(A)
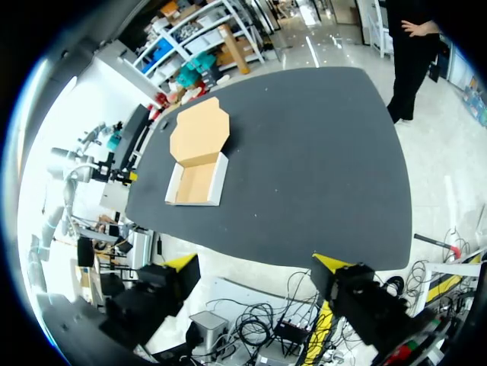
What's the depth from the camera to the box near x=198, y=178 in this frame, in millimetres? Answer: Approximately 482 millimetres.
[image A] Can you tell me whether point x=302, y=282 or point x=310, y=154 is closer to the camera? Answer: The nearer one is point x=310, y=154.
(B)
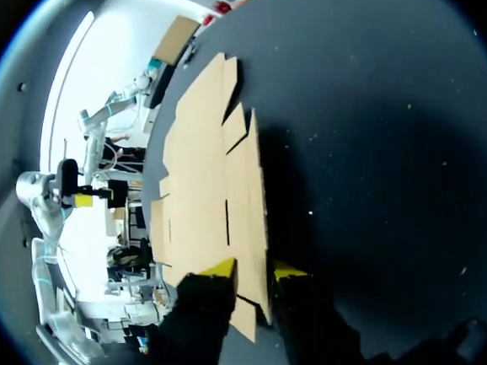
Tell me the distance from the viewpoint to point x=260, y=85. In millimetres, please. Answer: 164 millimetres, roughly.
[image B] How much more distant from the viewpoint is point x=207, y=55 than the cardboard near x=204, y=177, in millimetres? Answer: Estimated 112 millimetres.
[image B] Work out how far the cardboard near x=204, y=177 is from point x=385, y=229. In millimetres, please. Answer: Around 184 millimetres, point to point.
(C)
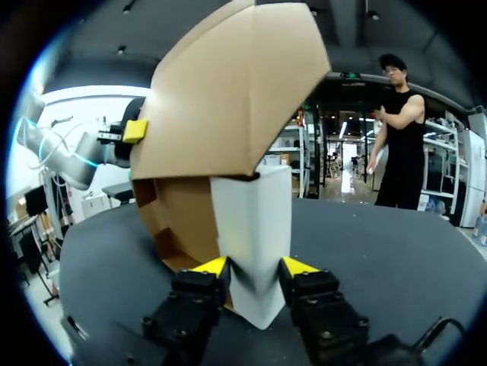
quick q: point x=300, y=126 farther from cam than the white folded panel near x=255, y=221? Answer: yes
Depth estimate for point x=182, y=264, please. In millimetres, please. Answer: Roughly 197 millimetres from the viewpoint.
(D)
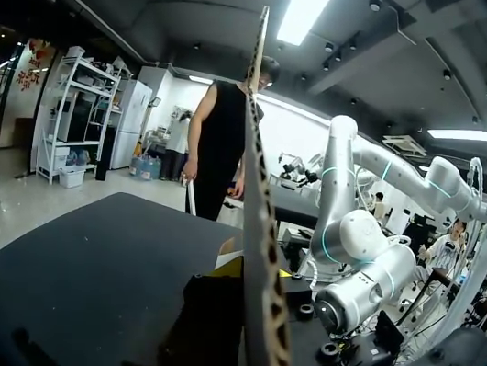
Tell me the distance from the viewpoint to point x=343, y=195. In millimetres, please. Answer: I'd say 373 millimetres.
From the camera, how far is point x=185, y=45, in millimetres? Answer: About 3784 millimetres from the camera.
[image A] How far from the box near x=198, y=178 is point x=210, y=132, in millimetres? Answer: About 149 millimetres apart.
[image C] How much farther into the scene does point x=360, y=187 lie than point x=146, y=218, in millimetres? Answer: My estimate is 3735 millimetres.
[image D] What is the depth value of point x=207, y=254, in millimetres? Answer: Roughly 490 millimetres.
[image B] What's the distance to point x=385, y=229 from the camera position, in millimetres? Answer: I'd estimate 70 millimetres.
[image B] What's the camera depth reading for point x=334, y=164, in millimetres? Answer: Approximately 100 millimetres.
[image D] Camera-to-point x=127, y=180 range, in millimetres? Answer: I'd estimate 3155 millimetres.
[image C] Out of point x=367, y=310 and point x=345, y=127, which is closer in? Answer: Closer: point x=367, y=310
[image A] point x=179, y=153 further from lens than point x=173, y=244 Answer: no
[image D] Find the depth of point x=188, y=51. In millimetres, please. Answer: It's 3992 millimetres away.
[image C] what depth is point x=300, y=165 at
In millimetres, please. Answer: Depth: 2487 millimetres.
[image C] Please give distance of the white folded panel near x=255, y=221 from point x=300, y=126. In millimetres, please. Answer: About 2601 millimetres, straight-line.
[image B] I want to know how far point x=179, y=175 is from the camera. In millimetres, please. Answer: About 273 millimetres from the camera.
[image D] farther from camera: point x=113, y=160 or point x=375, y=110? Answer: That's point x=375, y=110.
